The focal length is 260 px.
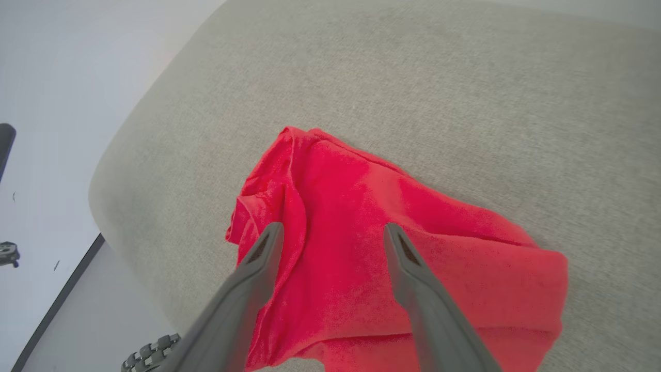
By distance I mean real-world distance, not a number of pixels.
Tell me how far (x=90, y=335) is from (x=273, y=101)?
870mm

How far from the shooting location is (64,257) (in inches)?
29.22

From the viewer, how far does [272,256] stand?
0.089 m

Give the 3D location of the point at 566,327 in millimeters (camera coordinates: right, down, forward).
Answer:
(144, 88, 148)

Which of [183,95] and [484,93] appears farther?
[183,95]

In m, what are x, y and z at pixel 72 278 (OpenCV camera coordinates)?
(-0.806, 0.294, 0.758)

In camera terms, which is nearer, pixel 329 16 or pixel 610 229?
pixel 610 229

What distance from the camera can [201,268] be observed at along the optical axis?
0.266 meters

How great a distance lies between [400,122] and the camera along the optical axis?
0.233 m

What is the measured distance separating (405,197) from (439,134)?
7.9 cm

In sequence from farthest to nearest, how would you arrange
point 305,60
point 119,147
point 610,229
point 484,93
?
1. point 119,147
2. point 305,60
3. point 484,93
4. point 610,229

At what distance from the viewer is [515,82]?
21.7cm

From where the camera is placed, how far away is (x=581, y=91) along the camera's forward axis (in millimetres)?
198

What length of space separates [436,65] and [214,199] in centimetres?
27.0

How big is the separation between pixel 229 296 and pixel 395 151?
0.185 m

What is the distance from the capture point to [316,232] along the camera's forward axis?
0.175 metres

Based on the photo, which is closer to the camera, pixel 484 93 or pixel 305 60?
pixel 484 93

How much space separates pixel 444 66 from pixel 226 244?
10.97 inches

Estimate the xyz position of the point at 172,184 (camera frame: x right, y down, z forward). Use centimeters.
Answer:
(-20.0, 0.1, 32.0)

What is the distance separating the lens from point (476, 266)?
135 mm

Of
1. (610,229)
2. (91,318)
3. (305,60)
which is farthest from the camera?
(91,318)

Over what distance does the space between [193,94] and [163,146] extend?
0.087 meters

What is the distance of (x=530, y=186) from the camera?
181mm
